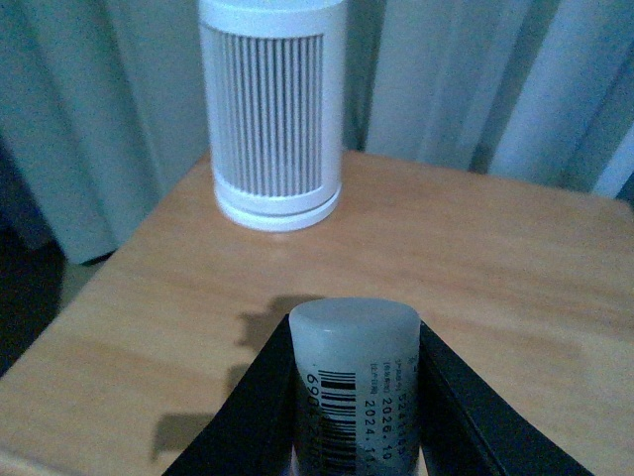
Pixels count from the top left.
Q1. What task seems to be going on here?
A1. The gripper seems to be picking up or placing a small whitish cylinder at the tabletop.

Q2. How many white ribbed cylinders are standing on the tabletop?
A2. Just one.

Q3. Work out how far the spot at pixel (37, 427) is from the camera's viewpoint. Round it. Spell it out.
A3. twenty-two centimetres

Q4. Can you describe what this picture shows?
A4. A dark gripper is around a small whitish cylinder with a barcode and printed numbers, over a brown wood-look tabletop where a white ribbed cylinder stands in front of pale bluish curtains.

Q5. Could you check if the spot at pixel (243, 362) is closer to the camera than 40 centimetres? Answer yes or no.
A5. yes

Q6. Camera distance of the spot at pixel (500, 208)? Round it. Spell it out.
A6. forty centimetres

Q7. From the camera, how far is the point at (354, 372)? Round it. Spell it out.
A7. eight centimetres

